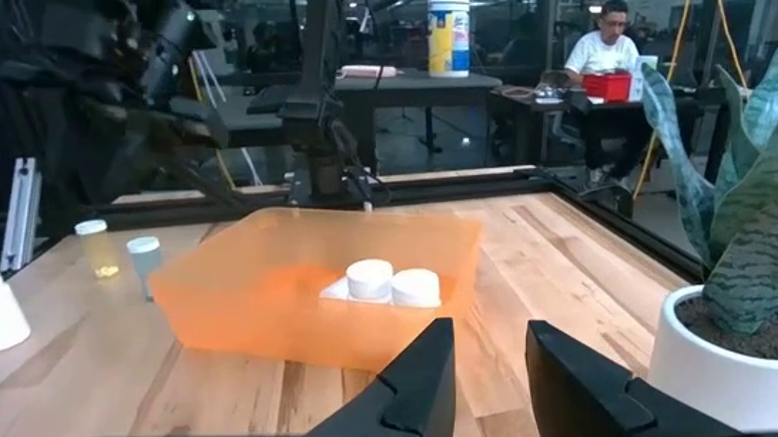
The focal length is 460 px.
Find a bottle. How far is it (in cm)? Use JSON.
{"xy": [91, 232], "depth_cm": 48.9}
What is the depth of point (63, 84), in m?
0.390
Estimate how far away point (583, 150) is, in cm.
327.4
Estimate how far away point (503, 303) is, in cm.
45.2
